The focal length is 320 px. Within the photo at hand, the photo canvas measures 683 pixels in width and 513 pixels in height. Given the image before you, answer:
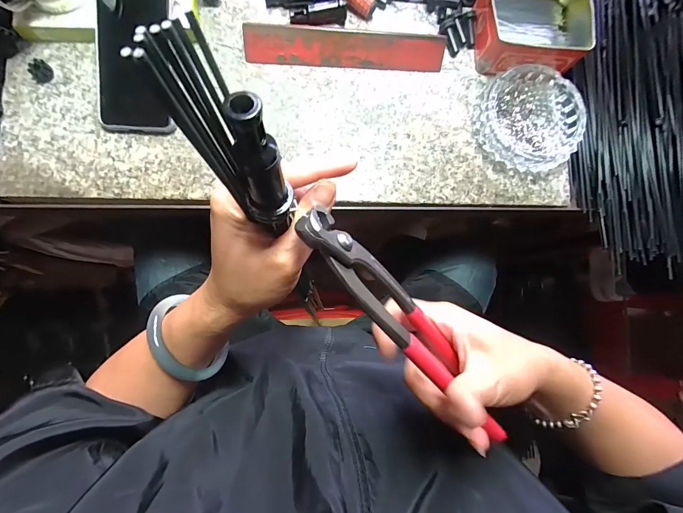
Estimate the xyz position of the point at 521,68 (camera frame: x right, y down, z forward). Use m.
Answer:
(0.211, -0.220, 0.372)

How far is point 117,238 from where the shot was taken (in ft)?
2.386

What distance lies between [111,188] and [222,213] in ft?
0.778

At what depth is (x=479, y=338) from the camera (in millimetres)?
207

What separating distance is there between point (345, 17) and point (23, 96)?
0.364 m

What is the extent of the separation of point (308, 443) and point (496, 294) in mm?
1021

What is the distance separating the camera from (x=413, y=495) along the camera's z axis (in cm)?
21.2

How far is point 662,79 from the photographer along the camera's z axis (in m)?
0.389

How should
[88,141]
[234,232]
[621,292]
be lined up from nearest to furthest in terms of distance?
1. [234,232]
2. [88,141]
3. [621,292]

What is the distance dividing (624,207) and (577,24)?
0.227 m

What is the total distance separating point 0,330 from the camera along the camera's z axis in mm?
934

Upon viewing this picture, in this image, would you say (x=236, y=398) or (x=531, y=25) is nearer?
(x=236, y=398)

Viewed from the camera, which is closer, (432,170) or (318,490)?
(318,490)

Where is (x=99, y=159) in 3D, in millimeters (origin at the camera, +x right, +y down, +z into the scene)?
(-255, -102, 334)

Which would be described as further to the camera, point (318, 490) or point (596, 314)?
point (596, 314)

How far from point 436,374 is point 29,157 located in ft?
1.438

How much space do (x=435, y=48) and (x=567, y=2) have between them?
189 millimetres

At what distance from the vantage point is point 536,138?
1.247 feet

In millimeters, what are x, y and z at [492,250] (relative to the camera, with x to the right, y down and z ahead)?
(486, -21, 1022)

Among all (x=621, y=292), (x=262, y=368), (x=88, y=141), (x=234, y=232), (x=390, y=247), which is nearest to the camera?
(x=234, y=232)

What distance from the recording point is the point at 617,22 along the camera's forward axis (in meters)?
0.397

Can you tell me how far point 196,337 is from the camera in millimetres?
218

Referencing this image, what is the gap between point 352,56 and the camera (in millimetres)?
371
